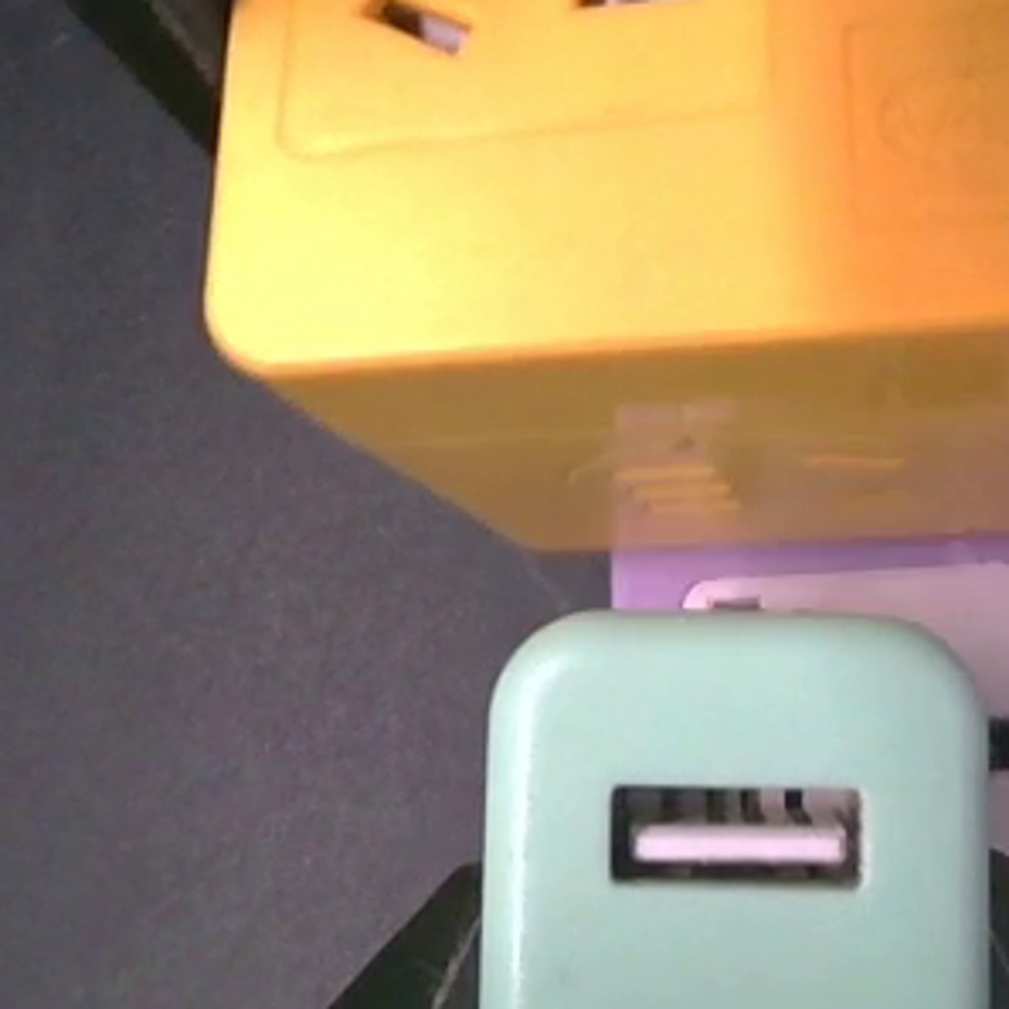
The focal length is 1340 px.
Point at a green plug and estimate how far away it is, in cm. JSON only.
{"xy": [742, 901], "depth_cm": 6.6}
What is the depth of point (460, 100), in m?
0.080
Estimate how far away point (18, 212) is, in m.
0.194
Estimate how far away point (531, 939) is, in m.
0.067
